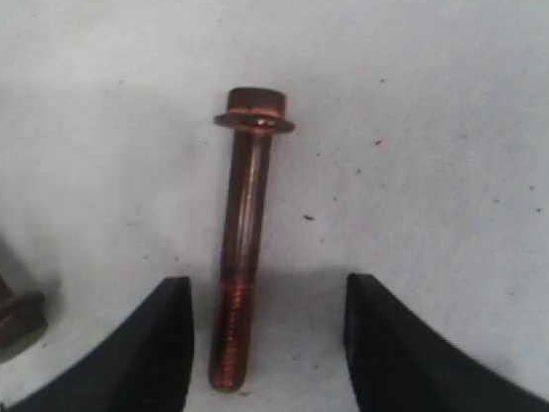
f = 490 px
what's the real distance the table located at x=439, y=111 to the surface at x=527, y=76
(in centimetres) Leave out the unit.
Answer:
2.6
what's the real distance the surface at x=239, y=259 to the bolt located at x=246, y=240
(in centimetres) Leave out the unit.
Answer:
0.5
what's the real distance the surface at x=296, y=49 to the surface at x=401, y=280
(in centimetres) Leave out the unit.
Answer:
7.1
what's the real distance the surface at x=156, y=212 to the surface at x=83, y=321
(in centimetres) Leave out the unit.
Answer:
3.7
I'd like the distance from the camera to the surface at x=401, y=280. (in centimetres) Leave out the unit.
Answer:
13.5
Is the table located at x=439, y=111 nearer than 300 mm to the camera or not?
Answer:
yes
